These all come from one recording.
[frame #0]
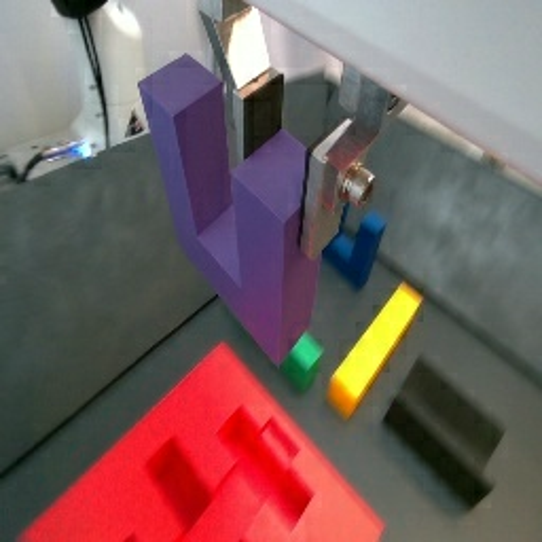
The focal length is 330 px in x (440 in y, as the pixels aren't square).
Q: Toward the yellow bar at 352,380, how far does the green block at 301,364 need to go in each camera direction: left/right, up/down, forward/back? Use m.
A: Right: 0.066m, down: 0.015m, forward: 0.001m
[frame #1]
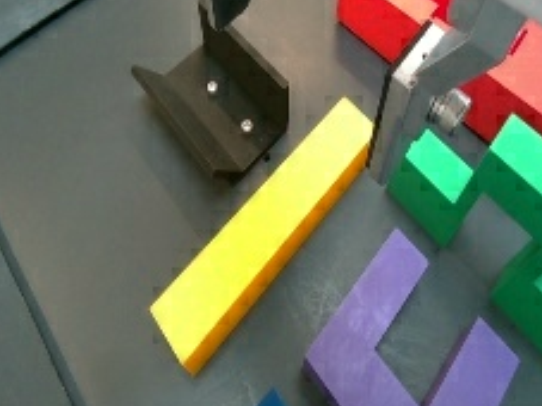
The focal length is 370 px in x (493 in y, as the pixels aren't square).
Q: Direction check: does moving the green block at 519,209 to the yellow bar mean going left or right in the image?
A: Left
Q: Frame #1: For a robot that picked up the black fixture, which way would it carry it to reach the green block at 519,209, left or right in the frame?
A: Right
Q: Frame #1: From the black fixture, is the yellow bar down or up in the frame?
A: Down
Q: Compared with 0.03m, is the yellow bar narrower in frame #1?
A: No
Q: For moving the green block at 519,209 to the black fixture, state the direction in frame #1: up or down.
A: Up
